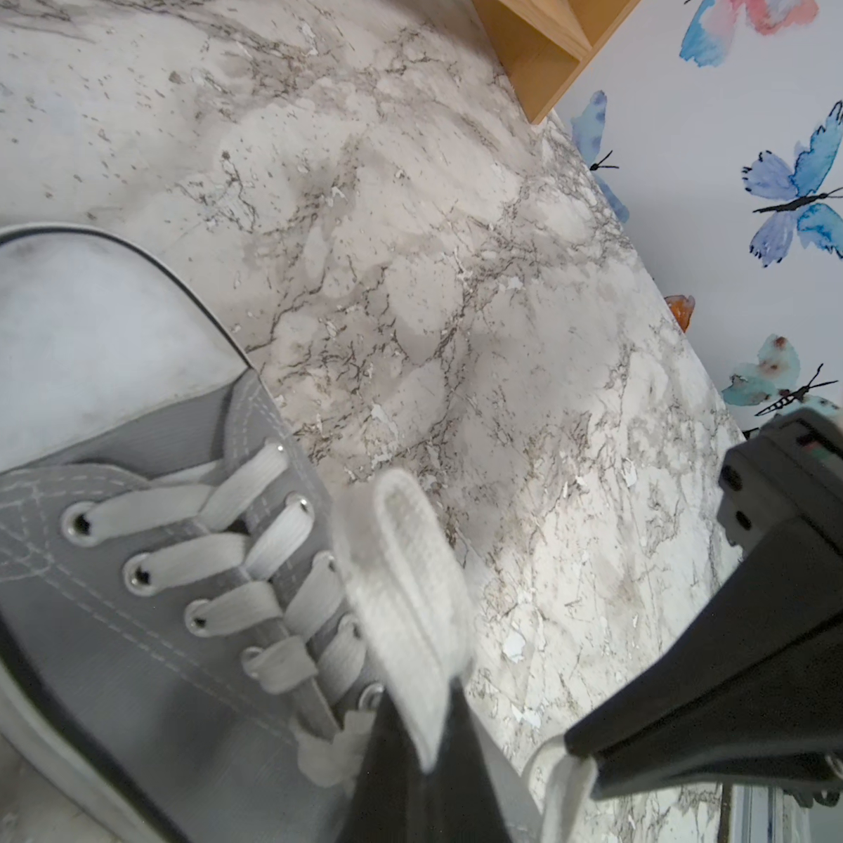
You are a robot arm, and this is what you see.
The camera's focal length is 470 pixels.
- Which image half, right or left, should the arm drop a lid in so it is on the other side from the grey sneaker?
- right
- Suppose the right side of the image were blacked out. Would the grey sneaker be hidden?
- no
